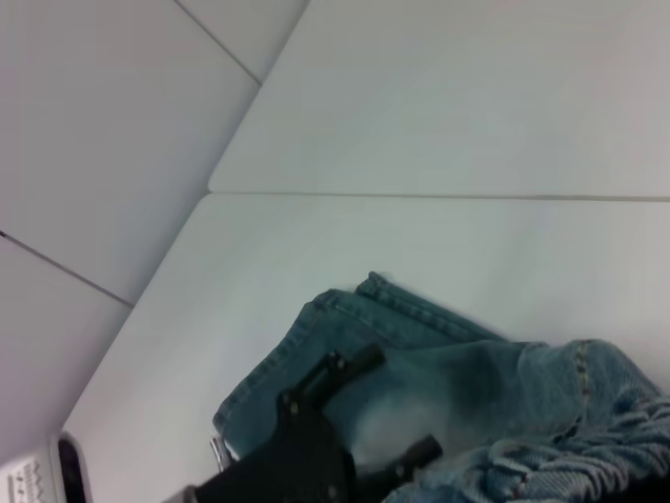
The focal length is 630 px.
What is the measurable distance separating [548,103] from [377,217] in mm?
188

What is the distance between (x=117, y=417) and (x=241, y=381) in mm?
218

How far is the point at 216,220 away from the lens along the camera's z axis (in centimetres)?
85.1

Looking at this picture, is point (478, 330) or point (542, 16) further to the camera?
point (542, 16)

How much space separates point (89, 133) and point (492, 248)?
21.67 inches

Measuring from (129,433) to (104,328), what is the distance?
0.199 meters

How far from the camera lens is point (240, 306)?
0.708m

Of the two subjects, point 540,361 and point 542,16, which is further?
point 542,16

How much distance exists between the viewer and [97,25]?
79.4cm

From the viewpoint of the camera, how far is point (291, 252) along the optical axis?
697 mm

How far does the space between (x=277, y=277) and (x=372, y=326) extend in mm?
179

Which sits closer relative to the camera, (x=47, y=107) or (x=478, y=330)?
(x=478, y=330)

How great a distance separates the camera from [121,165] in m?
0.850

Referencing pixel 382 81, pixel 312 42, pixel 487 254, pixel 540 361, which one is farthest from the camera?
pixel 312 42

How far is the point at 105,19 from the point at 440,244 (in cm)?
53.0

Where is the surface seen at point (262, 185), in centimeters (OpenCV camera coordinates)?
(-9.3, -8.5, 81.9)

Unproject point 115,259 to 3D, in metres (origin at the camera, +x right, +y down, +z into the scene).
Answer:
(-0.296, 0.011, 0.866)

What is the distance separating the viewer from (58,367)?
83.3 centimetres

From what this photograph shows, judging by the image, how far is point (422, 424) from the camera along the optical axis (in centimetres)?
45.2

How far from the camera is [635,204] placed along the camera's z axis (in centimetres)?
44.8

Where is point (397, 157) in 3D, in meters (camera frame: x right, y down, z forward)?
(0.064, -0.098, 0.659)

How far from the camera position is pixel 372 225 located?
629mm

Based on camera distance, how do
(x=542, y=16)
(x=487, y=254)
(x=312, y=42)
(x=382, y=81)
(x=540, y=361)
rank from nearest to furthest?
(x=540, y=361)
(x=487, y=254)
(x=542, y=16)
(x=382, y=81)
(x=312, y=42)
